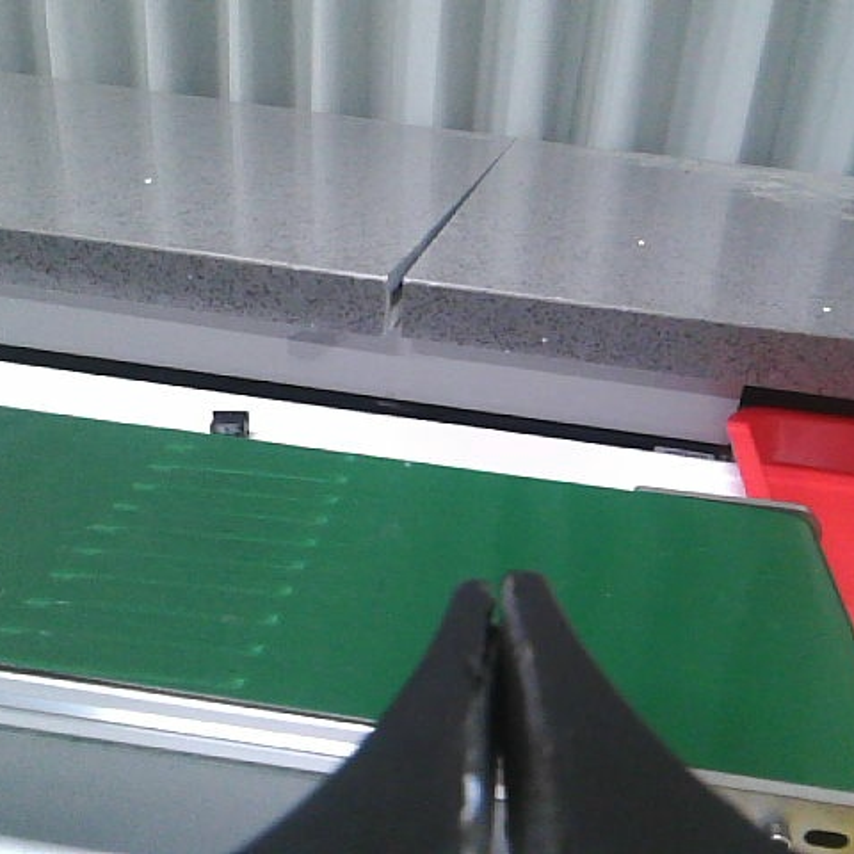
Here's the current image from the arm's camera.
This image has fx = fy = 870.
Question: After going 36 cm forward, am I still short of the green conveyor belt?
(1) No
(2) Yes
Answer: (1) No

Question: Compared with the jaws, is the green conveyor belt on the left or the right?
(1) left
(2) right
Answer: (1) left

